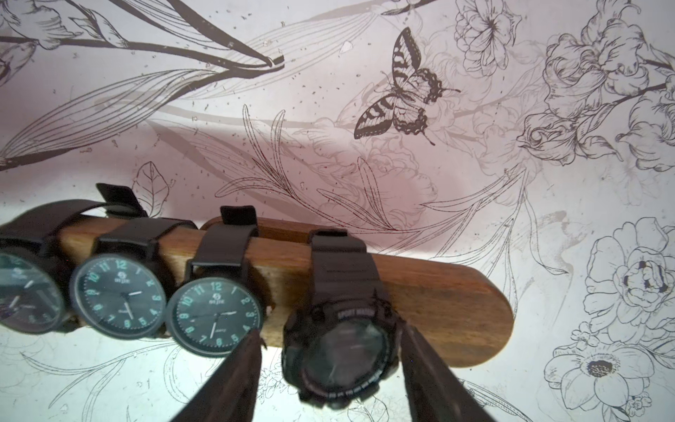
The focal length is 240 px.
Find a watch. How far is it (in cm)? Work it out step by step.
Location: (216, 305)
Edges: (186, 263), (263, 298)
Size in pixels = √((263 − 186)² + (298 − 263)²) = 85 px
Physical size ≈ 3.5 cm
Depth = focal length × physical size / size in pixels = 240 × 3.5 / 85 = 9.9 cm
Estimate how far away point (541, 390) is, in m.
0.210
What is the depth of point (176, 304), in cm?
10.0
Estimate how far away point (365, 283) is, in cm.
9.8
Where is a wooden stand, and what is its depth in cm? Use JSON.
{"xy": [444, 296], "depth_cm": 10.8}
